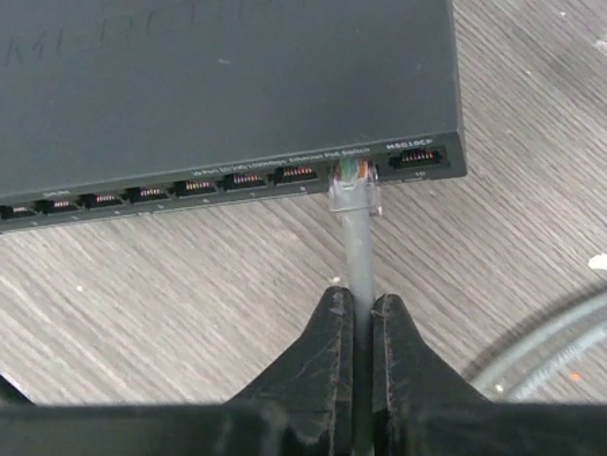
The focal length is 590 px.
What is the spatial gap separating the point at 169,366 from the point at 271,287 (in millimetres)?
51

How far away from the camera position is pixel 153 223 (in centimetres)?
23.5

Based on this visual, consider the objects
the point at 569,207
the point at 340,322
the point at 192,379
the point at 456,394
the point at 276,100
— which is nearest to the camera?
the point at 456,394

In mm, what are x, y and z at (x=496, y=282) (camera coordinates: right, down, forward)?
(75, 21, 220)

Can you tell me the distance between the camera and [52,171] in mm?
162

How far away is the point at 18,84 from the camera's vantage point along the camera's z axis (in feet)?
0.570

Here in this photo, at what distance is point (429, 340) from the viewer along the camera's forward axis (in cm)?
22.4

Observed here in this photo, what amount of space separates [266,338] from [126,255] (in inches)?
2.50

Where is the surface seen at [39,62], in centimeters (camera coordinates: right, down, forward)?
(-7.3, -4.6, 17.4)

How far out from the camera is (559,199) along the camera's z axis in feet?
0.707

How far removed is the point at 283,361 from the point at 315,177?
6.4 centimetres

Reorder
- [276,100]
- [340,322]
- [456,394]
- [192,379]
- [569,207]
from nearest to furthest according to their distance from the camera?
[456,394] < [340,322] < [276,100] < [569,207] < [192,379]

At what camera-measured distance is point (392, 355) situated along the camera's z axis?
96mm

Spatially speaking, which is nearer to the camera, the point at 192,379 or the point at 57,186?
the point at 57,186

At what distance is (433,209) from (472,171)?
0.069 ft

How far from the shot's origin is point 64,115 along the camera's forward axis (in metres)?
0.166

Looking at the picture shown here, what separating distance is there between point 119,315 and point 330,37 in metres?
0.145

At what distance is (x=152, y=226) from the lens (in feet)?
0.770

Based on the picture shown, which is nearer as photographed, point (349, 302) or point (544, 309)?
point (349, 302)

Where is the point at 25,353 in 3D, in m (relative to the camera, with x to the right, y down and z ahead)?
(-0.108, 0.049, 0.243)

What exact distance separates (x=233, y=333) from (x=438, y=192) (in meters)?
0.097

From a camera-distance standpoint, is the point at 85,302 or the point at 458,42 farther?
the point at 85,302

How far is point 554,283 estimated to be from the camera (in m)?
0.217
